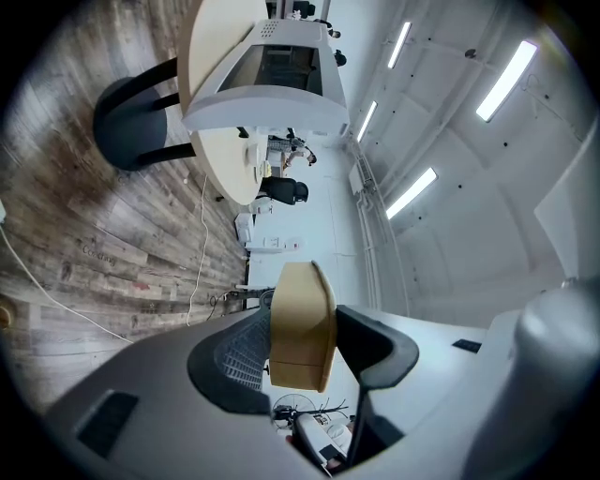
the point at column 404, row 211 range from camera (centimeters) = 248.6
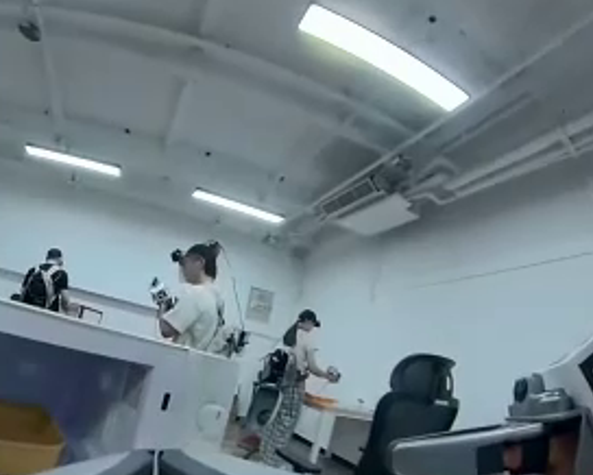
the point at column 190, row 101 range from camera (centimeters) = 321.6
